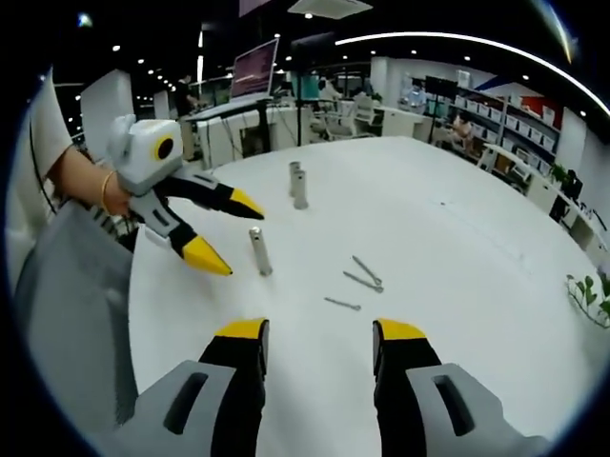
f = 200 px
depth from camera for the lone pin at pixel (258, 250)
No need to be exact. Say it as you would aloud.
twenty-one centimetres
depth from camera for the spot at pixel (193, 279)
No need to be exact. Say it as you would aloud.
twenty-two centimetres
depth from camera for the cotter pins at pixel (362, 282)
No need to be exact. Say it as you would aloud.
twenty-three centimetres
